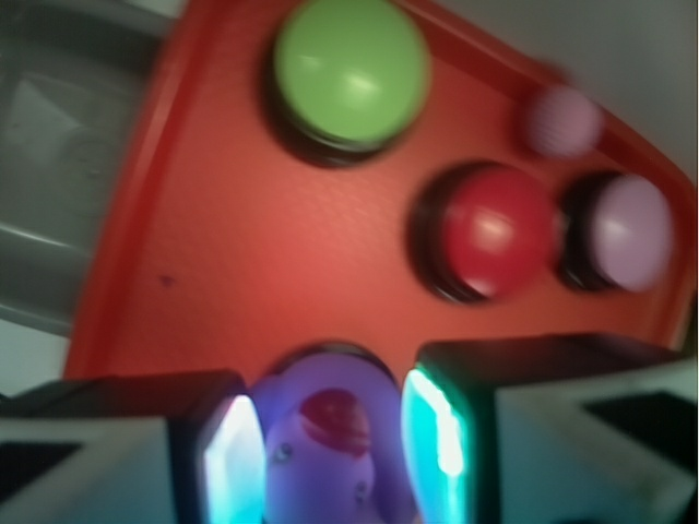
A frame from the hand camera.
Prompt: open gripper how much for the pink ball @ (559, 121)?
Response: about 45 millimetres

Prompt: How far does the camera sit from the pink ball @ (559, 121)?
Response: about 196 millimetres

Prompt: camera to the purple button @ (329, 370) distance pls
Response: about 178 millimetres

